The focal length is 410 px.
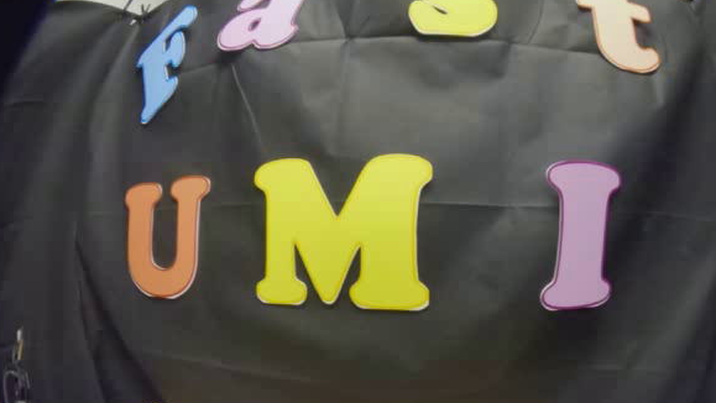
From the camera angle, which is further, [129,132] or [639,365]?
[129,132]

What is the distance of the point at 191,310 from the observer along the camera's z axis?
82.0 centimetres

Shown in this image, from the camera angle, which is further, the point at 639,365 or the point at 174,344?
the point at 174,344

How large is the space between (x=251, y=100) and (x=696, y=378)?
1212 millimetres

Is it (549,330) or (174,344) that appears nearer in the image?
(549,330)

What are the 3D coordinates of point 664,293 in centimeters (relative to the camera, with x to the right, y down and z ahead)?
(62.1, 17.5, 63.7)

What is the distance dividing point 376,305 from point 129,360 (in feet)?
2.39

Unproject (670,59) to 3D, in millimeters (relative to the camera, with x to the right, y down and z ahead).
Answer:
(643, -427, 667)

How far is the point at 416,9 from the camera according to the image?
2.495 ft

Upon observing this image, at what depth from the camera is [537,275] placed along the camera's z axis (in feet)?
2.17

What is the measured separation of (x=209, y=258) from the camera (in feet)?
2.67

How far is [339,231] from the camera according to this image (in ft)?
2.41

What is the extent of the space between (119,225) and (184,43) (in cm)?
52.4

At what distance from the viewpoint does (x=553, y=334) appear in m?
0.66

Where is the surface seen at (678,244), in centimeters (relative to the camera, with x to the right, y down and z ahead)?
(64.8, 5.5, 64.6)

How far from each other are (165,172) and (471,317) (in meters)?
0.75

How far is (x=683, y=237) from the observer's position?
0.65m

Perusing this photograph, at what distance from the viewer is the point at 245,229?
0.79 m

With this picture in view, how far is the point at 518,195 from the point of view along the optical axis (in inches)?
26.82

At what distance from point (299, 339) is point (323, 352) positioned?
55 millimetres

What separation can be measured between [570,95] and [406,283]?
20.31 inches
